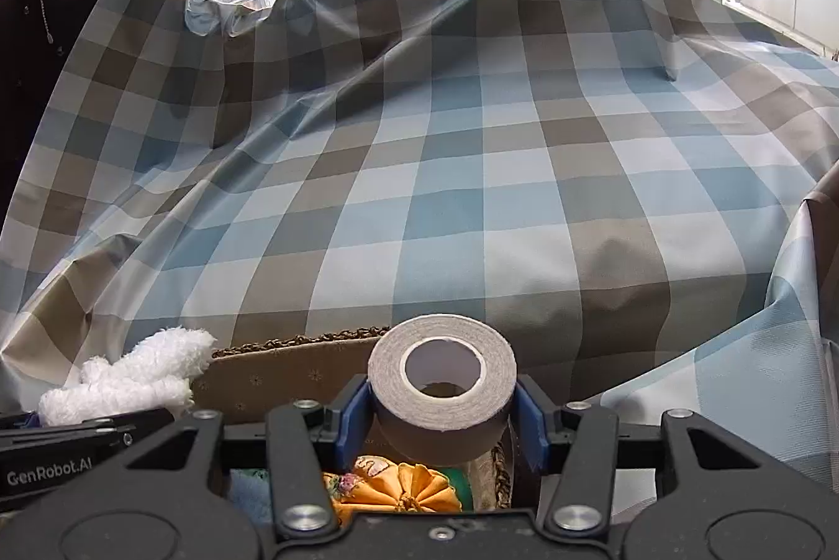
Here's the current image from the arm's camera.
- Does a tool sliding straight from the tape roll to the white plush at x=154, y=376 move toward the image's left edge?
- yes
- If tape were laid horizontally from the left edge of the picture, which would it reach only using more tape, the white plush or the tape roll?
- the tape roll
